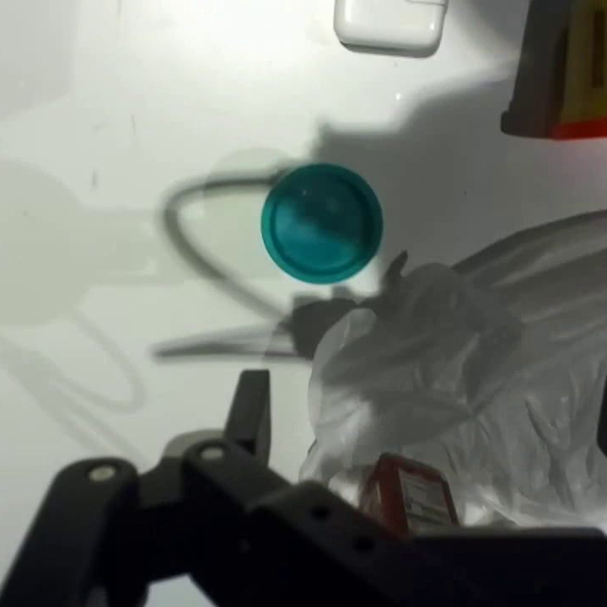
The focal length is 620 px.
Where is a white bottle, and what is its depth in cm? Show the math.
Pixel: (380, 24)
Opposite edges: (335, 26), (443, 26)
Size in the image = 443 − 335 = 108 px
Physical size ≈ 4.5 cm
Depth = focal length × physical size ÷ size in the image = 620 × 4.5 ÷ 108 = 25.8 cm
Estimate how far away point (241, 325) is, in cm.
33.5
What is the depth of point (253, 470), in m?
0.110
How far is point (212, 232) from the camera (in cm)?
31.7
